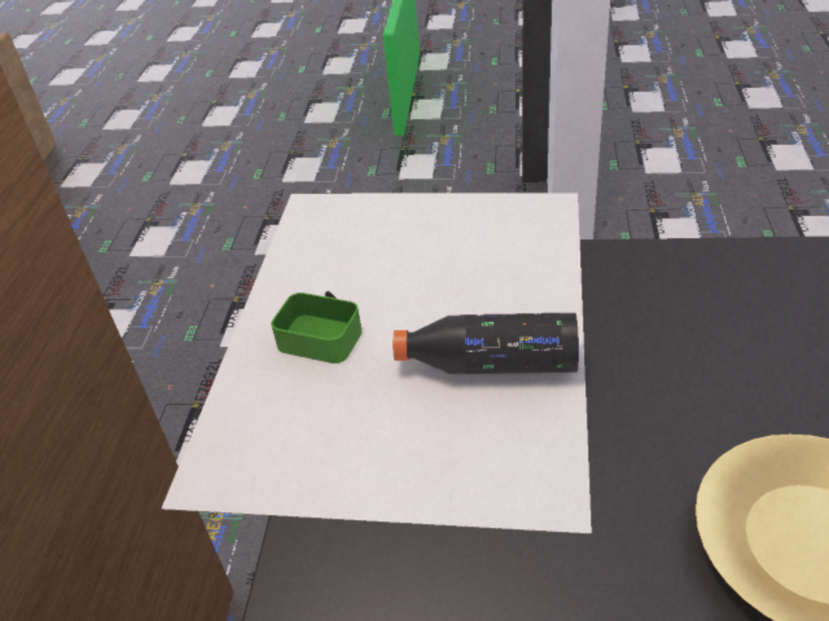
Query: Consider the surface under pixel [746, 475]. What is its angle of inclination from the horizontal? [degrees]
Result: 25
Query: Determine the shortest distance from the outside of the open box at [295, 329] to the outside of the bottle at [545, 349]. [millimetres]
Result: 49
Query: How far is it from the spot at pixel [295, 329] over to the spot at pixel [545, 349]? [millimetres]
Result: 269
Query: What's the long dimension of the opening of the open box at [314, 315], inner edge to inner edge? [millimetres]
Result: 75
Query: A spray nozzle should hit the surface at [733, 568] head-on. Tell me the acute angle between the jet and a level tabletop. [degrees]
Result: 65
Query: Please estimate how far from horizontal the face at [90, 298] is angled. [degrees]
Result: 90
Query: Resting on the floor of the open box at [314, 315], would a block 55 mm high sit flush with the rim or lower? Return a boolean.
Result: False
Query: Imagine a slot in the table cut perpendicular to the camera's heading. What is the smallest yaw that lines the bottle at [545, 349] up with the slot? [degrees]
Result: 3
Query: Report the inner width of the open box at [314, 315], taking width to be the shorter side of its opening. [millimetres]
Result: 56
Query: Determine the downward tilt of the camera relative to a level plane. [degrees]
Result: 41
